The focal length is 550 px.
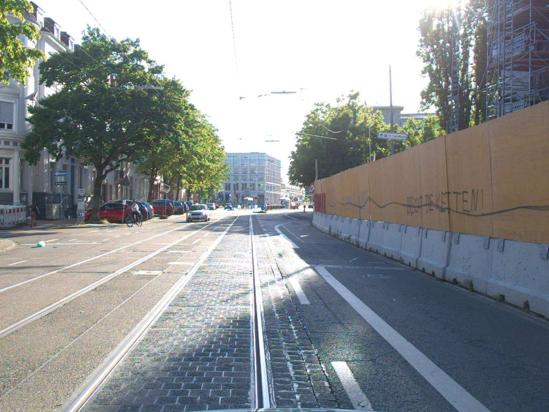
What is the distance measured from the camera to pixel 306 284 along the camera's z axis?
10.4 metres

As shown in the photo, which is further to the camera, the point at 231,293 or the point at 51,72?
the point at 51,72

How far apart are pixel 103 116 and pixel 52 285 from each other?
24386 millimetres

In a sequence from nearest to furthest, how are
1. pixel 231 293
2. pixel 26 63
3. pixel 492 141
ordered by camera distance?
pixel 231 293, pixel 492 141, pixel 26 63

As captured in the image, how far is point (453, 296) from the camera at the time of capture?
949 centimetres

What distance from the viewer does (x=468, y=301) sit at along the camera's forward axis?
9133 millimetres

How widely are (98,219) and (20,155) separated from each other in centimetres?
653

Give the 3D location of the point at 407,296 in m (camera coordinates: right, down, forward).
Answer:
(2.25, 1.46, 9.48)

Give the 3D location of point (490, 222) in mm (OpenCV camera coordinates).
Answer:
(4000, 289, 10342)

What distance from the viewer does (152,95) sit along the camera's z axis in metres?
37.9

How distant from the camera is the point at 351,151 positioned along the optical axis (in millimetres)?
51644

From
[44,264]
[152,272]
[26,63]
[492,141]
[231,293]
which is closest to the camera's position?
[231,293]

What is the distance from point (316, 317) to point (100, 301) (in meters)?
3.28

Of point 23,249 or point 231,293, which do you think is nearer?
point 231,293

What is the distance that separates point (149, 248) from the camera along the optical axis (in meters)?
17.9

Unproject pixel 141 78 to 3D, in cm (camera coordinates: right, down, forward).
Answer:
(-826, -753, 3407)

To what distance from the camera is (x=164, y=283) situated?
10.2 metres

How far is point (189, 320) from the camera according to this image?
706cm

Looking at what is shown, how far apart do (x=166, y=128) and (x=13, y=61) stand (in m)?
18.5

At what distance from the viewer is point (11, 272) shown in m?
11.7

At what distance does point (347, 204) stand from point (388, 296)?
51.8 ft

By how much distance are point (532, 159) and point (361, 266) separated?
229 inches

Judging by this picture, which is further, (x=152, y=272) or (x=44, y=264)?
(x=44, y=264)
